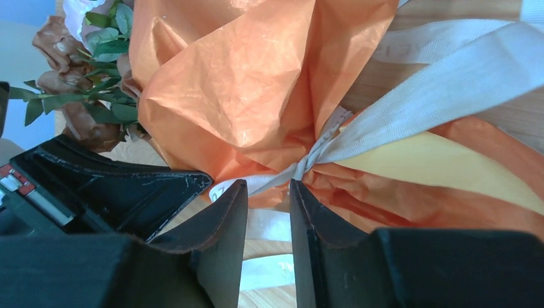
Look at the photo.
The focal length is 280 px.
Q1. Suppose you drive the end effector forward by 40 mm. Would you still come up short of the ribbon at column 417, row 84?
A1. no

